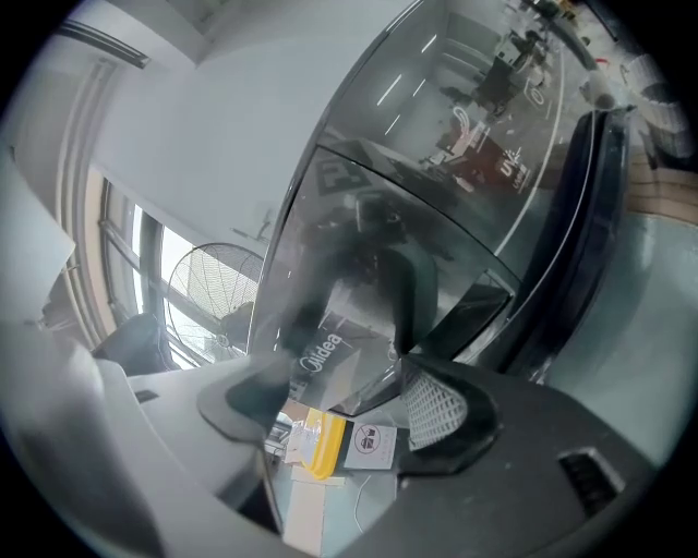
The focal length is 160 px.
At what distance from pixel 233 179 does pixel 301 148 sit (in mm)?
397

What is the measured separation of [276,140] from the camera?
0.65 metres

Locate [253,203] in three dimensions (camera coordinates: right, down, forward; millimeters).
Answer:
(-488, -373, 751)

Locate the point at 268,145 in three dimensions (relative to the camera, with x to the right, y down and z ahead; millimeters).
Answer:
(-396, -653, 657)

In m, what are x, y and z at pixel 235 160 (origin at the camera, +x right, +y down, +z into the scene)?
(-0.598, -0.609, 0.672)

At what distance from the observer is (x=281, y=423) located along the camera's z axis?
137.0cm

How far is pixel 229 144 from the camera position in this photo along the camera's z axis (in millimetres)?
638

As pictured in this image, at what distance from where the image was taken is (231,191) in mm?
725

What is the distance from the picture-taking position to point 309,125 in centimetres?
63.2

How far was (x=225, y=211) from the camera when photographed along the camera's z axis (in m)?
0.76

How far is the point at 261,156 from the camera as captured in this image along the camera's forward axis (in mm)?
674

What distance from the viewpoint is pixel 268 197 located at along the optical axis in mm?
745

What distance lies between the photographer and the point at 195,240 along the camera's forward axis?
804 millimetres

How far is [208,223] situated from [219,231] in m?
0.10
